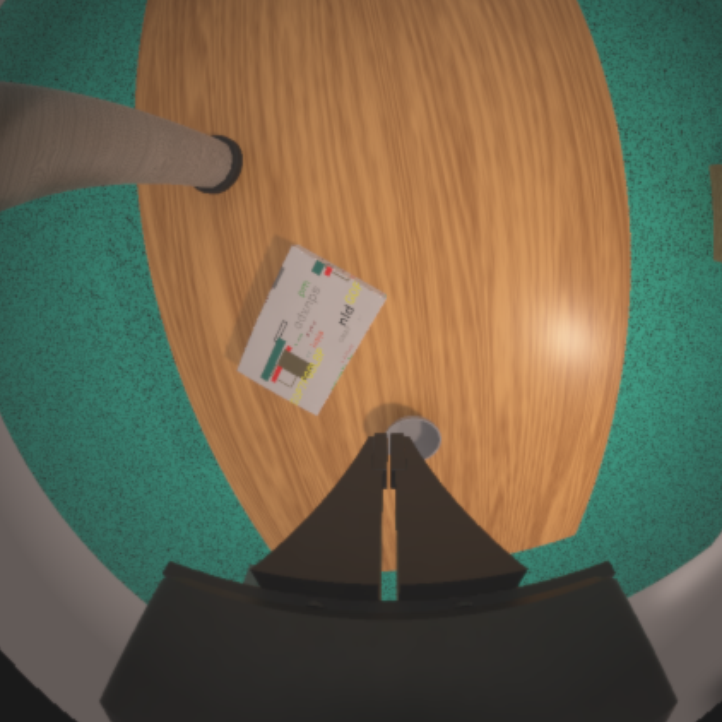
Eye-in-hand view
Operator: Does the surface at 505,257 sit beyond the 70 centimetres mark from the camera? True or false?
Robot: False
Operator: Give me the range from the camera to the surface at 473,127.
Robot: 32.4 centimetres
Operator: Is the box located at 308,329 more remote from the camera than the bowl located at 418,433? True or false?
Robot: False
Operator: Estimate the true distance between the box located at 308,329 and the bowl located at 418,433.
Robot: 25.1 centimetres
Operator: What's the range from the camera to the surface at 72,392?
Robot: 147.6 centimetres
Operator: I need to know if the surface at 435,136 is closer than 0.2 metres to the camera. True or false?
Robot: False
